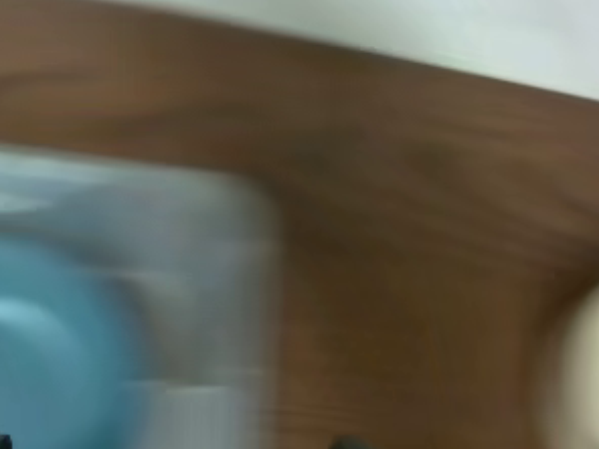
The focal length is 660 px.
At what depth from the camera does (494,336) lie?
480mm

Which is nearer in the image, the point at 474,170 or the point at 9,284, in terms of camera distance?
the point at 9,284

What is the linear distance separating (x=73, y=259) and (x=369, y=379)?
8.11 inches

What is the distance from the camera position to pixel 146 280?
41.2 centimetres

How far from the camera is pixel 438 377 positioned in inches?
17.97

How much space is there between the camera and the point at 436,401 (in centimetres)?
45.1

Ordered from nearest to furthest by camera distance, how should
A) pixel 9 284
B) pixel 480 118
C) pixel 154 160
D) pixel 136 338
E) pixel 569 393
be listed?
pixel 9 284 < pixel 136 338 < pixel 154 160 < pixel 569 393 < pixel 480 118

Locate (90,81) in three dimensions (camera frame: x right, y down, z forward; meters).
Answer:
(-0.145, -0.100, 0.441)

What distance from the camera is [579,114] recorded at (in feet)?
1.84

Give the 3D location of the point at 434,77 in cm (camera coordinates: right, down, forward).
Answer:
(9.7, -11.0, 53.0)

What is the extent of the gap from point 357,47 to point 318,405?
0.26 m

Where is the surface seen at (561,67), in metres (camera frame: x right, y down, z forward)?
(0.182, -0.111, 0.520)

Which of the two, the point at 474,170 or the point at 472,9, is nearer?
the point at 472,9

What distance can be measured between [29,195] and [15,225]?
0.02 metres

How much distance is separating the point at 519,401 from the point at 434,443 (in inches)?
2.71

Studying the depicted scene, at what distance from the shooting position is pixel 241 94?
0.47m

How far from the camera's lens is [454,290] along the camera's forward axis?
48.1cm

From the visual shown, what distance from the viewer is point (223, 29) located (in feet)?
1.60

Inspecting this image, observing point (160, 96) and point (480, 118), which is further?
point (480, 118)

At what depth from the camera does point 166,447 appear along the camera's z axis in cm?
38.4

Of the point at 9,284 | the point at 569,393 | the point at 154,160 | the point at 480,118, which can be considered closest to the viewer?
the point at 9,284

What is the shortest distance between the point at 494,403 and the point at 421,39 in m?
0.25

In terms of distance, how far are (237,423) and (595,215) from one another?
0.31 meters
